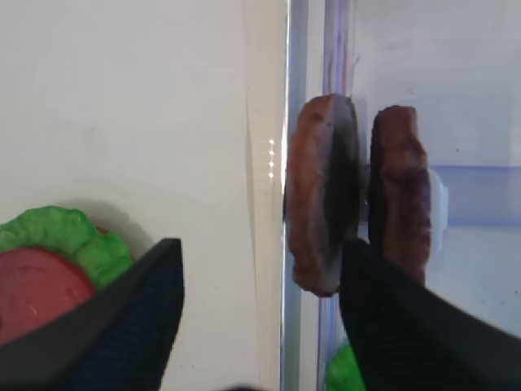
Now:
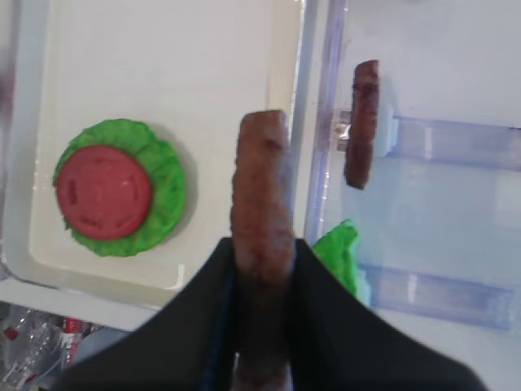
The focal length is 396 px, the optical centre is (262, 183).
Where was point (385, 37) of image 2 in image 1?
[411, 50]
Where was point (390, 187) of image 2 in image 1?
[439, 268]
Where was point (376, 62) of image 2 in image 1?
[412, 113]
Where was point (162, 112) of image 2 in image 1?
[106, 185]
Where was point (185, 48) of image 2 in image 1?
[124, 94]
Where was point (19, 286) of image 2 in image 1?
out of view
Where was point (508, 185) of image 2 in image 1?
out of view
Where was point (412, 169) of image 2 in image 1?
[470, 239]
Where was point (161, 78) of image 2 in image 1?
[98, 139]
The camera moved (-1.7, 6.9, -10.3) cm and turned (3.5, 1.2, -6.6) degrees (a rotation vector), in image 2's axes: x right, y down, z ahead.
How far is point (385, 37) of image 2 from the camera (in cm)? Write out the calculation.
Match in image 1: (411, 50)
Lens distortion: small
Corrected for the turn = (411, 50) rotated by (-3.5, -1.2, 6.6) degrees = (412, 94)
Disparity in y = 94 - 37 = 57 px
Pixels from centre = 94 - 183 = -89 px
Depth = (focal length · move down - pixels from centre · move ahead) / disparity = (396 · 6.9 - (-89) · (-10.3)) / 57 = (2732.4 - 916.7) / 57 = 1815.7 / 57 = 31.9 cm
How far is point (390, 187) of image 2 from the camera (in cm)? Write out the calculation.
Match in image 1: (439, 268)
Lens distortion: small
Corrected for the turn = (439, 268) rotated by (-3.5, -1.2, 6.6) degrees = (420, 312)
Disparity in y = 312 - 187 = 125 px
Pixels from centre = 312 - 183 = 129 px
Depth = (focal length · move down - pixels from centre · move ahead) / disparity = (396 · 6.9 - 129 · (-10.3)) / 125 = (2732.4 - (-1328.7)) / 125 = 4061.1 / 125 = 32.5 cm
